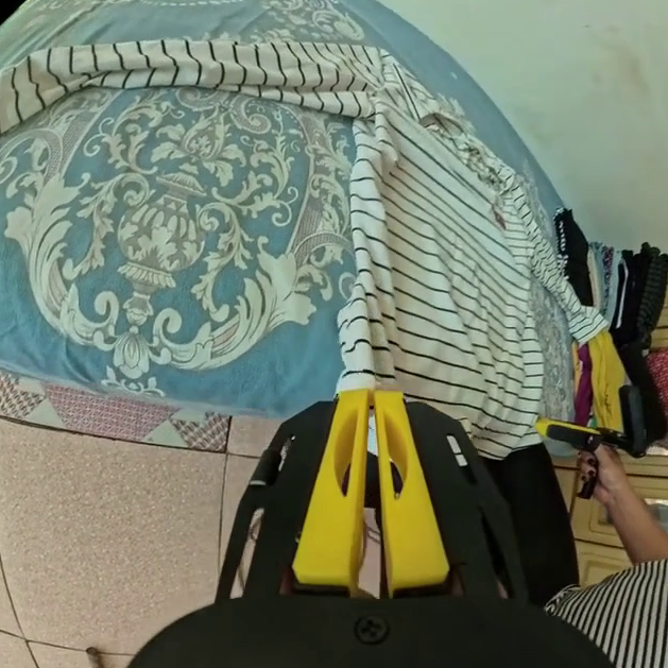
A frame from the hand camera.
What's the distance to the spot at pixel (459,493) from the camera position?
A. 283 millimetres
B. 139 millimetres
C. 579 millimetres
D. 68 millimetres
D
What's the distance to the spot at pixel (486,161) from the camera position?
A. 277 millimetres
B. 562 millimetres
C. 136 millimetres
D. 67 millimetres
B
What's the distance to the spot at pixel (307,500) from the camera position?
A. 70 millimetres
B. 151 millimetres
A
What's the distance to the spot at pixel (404,604) from the camera position?
A. 5 millimetres
B. 39 millimetres
C. 20 millimetres
D. 10 millimetres
B
